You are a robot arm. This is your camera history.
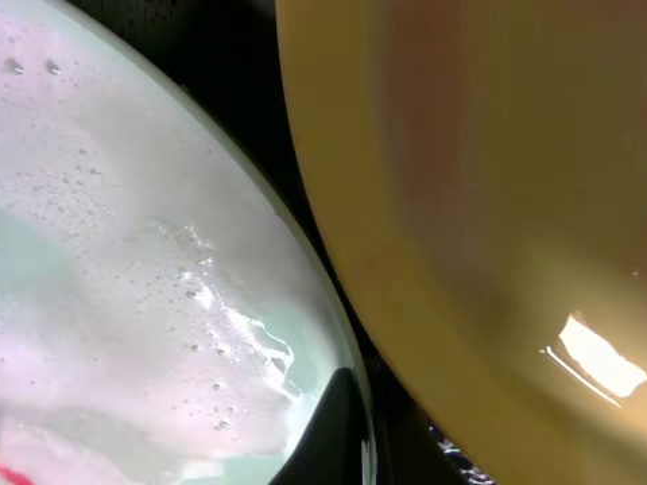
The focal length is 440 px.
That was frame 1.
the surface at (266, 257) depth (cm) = 8
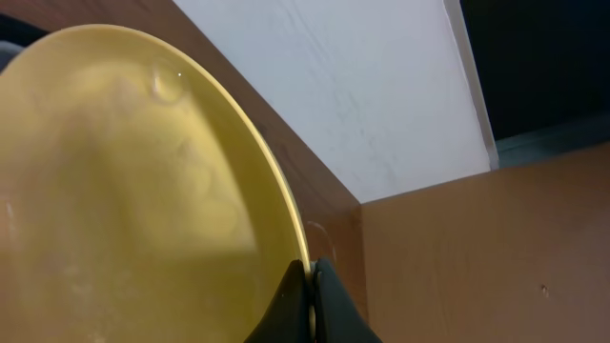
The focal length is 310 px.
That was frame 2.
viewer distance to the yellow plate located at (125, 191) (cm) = 13
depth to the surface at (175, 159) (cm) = 12
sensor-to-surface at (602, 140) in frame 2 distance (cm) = 71
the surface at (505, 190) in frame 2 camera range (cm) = 76
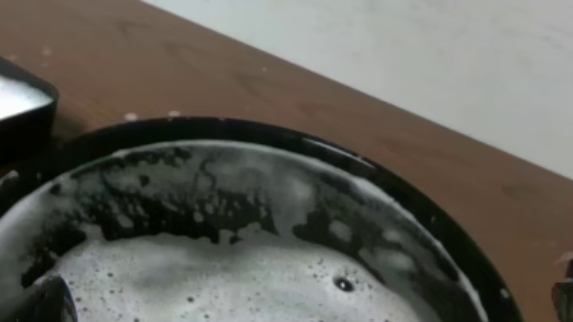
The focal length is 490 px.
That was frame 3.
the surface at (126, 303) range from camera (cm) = 30
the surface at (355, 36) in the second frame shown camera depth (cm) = 53
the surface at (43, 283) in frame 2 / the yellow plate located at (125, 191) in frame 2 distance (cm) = 6
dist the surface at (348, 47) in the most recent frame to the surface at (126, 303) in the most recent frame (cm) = 45
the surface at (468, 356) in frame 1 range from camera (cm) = 8
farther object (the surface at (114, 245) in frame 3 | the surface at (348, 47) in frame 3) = surface at (348, 47) in frame 3
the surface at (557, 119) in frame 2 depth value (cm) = 73
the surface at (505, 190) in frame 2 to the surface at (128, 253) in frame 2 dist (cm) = 85
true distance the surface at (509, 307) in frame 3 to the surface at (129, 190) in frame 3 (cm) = 29
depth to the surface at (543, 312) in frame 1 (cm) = 8
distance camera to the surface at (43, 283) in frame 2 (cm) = 14
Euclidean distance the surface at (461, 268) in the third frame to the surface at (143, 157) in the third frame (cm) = 27
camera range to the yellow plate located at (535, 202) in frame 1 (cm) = 7
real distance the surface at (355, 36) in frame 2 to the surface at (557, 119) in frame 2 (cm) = 57
